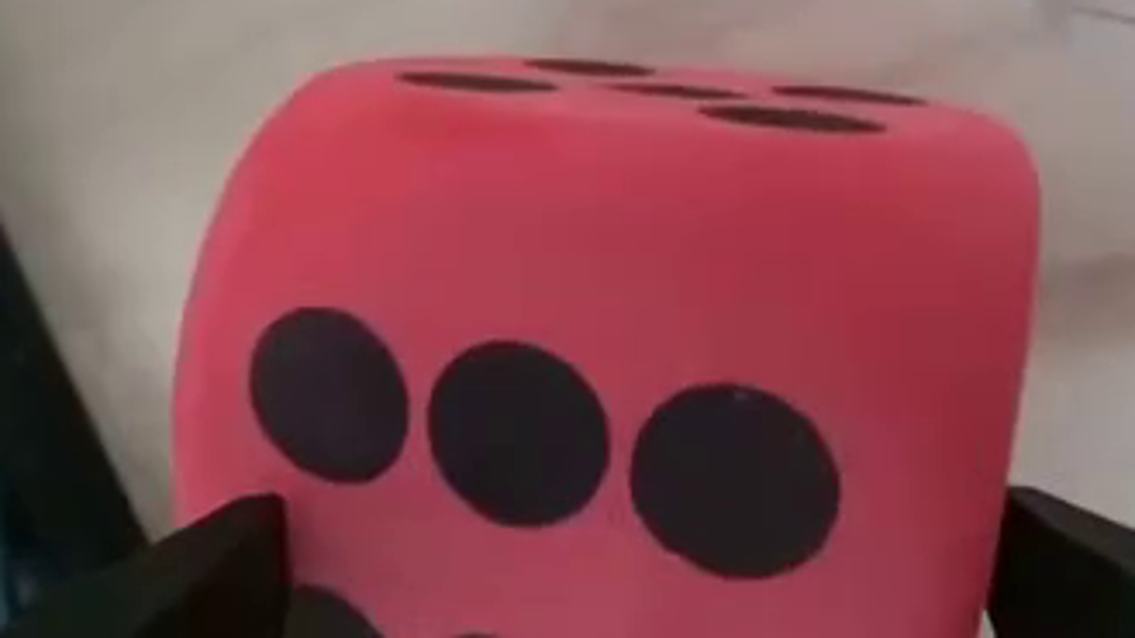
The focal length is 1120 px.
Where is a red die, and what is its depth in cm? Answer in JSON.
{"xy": [598, 477], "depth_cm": 9.7}
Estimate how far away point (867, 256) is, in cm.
9.0
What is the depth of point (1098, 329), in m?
0.154
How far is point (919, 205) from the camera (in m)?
0.090
